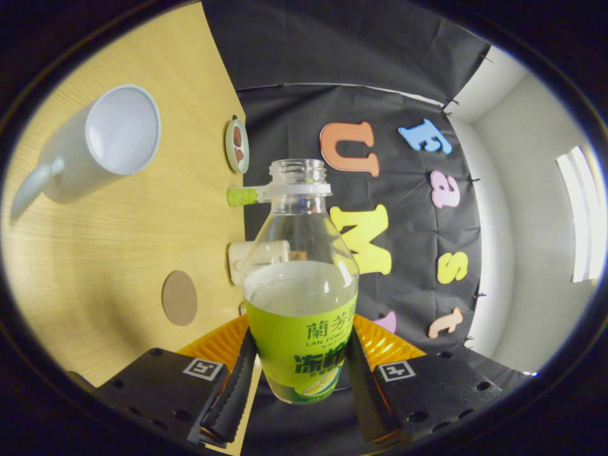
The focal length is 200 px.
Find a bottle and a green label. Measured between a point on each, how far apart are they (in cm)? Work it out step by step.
Bottle: pixel (300, 285), depth ≈ 8.6 cm
Green label: pixel (300, 341), depth ≈ 8.6 cm
Gap in the image plane ≈ 3.4 cm
Depth gap = 8.6 - 8.6 = 0.0 cm
Distance = √(gap in the image plane² + depth gap²) = √(3.4² + 0.0²) = 3.4 cm
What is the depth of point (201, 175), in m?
0.45
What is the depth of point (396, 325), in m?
0.85
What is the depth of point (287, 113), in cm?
82.6
